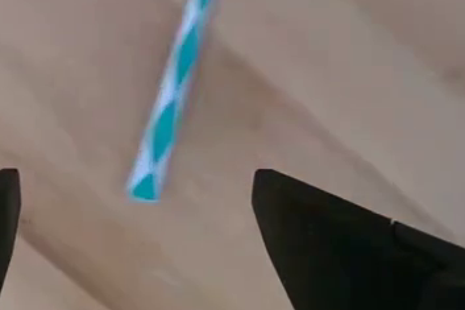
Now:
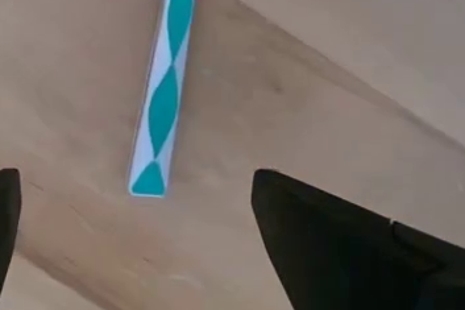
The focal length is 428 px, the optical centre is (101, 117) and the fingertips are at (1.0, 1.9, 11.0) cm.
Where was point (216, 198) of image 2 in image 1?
[198, 206]
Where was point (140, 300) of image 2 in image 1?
[129, 295]
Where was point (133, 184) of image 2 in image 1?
[132, 189]
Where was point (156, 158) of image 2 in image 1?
[153, 169]
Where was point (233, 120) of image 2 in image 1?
[217, 146]
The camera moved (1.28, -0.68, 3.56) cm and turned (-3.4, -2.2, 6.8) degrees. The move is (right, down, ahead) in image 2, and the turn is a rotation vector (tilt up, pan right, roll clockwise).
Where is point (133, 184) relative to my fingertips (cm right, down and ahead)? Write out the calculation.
Match in image 1: (132, 189)
Lens distortion: small
Without the rotation = (132, 189) rotated by (3.4, 2.2, -6.8) degrees = (155, 158)
Disparity in y = 158 − 184 = -26 px
Pixels from centre = 158 − 117 = 41 px
Depth = (focal length × move down − pixels from centre × move ahead) ÷ disparity = (428 × (-0.68) − 41 × 3.56) ÷ (-26) = (-291.04 − 145.96) ÷ (-26) = -437 ÷ (-26) = 16.8 cm
Right of the camera = (x − centre x) × depth ÷ focal length = (133 − 101) × 16.8 ÷ 428 = 1.3 cm
Down from the camera = (y − centre y) × depth ÷ focal length = (184 − 117) × 16.8 ÷ 428 = 2.6 cm
From the fingertips = (right, down, depth) − fingertips = (1.3, 2.6, 16.8) − (1.0, 1.9, 11.0) = (0.3, 0.7, 5.8) cm
Between the fingers? no
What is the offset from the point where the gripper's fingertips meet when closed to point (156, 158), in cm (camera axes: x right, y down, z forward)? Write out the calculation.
Match in image 1: (153, 169)
Lens distortion: small
Without the rotation = (153, 169) rotated by (3.4, 2.2, -6.8) degrees = (174, 136)
Disparity in y = 136 − 158 = -22 px
Pixels from centre = 136 − 117 = 19 px
Depth = (focal length × move down − pixels from centre × move ahead) ÷ disparity = (428 × (-0.68) − 19 × 3.56) ÷ (-22) = (-291.04 − 67.64) ÷ (-22) = -358.68 ÷ (-22) = 16.3 cm
Right of the camera = (x − centre x) × depth ÷ focal length = (156 − 101) × 16.3 ÷ 428 = 2.1 cm
Down from the camera = (y − centre y) × depth ÷ focal length = (158 − 117) × 16.3 ÷ 428 = 1.6 cm
From the fingertips = (right, down, depth) − fingertips = (2.1, 1.6, 16.3) − (1.0, 1.9, 11.0) = (1.1, -0.3, 5.3) cm
Between the fingers? no
